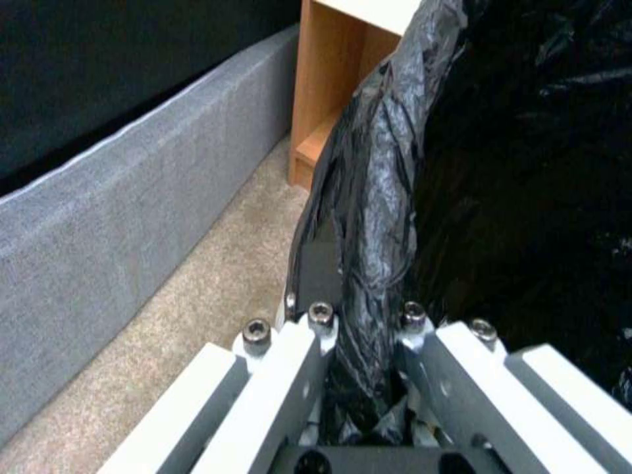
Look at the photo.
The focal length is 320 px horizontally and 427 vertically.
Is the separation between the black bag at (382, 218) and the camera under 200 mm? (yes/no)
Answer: yes
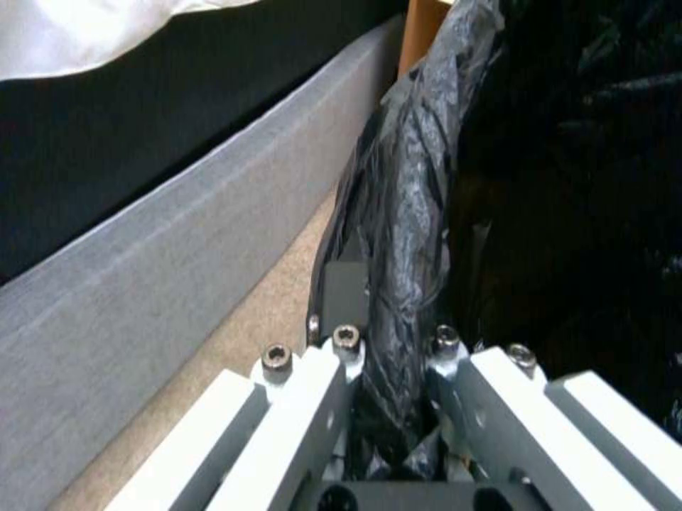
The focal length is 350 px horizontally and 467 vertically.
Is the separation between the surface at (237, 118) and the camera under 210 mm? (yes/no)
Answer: no
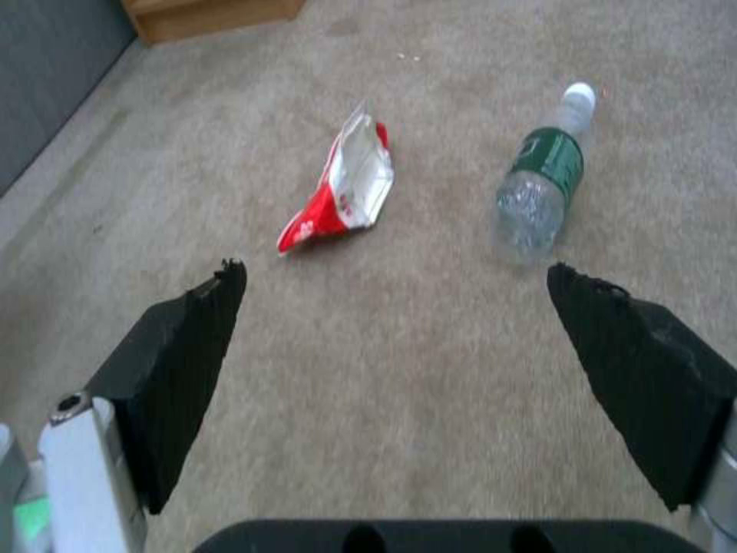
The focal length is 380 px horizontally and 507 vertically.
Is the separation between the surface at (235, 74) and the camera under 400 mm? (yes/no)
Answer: no
